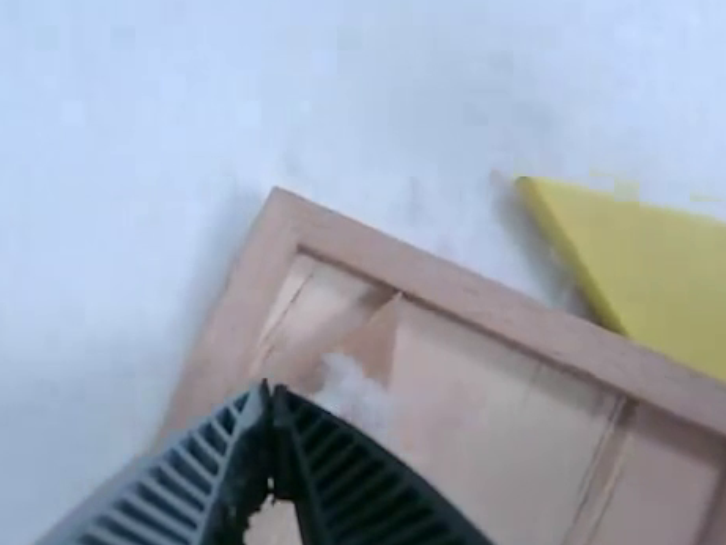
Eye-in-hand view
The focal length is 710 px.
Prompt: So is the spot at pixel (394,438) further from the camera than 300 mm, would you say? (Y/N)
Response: N

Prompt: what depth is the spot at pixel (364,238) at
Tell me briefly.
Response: 158 mm, roughly.

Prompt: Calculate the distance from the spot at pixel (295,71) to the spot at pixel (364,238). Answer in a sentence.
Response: I'd say 44 mm.

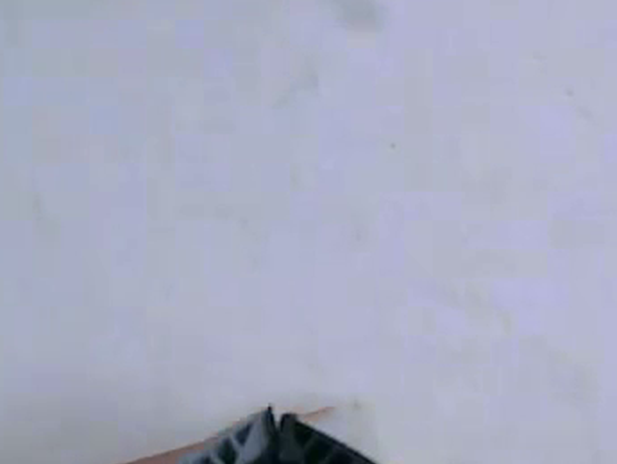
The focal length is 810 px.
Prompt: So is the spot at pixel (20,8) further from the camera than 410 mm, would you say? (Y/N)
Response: N

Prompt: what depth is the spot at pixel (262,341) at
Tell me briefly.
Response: 190 mm, roughly.

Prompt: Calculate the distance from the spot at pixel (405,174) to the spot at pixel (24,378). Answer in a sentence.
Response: I'd say 104 mm.

